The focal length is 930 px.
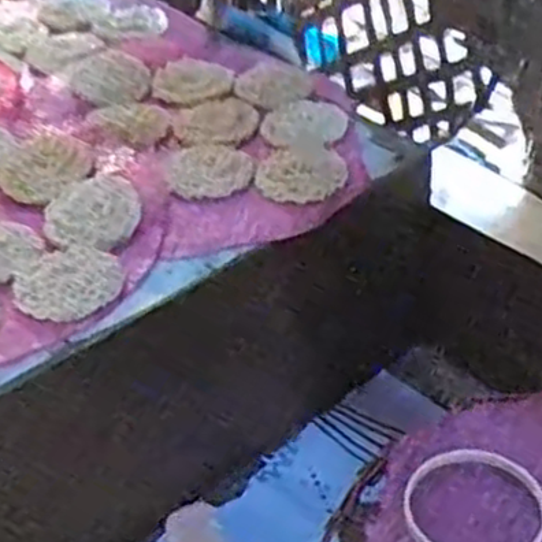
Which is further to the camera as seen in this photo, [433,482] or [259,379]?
[259,379]

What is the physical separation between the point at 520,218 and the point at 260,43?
1.712 feet

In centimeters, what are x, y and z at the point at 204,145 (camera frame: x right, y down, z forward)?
(-5.9, -11.3, 86.0)

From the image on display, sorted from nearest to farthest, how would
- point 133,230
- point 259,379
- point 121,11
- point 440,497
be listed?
point 440,497, point 133,230, point 259,379, point 121,11

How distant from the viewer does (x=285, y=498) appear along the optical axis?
0.850 metres

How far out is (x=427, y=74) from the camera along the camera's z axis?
3.331 ft

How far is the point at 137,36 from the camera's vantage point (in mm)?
1033

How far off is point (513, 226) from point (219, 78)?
34.2cm

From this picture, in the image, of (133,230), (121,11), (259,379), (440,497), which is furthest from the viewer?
(121,11)

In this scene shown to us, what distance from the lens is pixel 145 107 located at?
0.937 m

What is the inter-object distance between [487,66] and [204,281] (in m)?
0.446

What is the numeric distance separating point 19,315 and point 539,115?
61.2 centimetres

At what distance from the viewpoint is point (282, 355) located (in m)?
0.870

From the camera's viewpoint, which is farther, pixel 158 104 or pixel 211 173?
pixel 158 104

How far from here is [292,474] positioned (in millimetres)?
867

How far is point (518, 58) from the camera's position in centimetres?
100.1

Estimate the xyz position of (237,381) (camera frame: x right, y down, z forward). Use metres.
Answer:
(-0.031, 0.103, 0.867)

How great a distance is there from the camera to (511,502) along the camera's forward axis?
1.856ft

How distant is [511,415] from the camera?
0.622 meters

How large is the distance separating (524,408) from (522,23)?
1.597 feet

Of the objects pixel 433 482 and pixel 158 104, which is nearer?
pixel 433 482

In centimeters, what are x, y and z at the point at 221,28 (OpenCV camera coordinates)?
(-7.5, -37.3, 147.2)

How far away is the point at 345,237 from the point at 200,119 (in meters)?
0.187
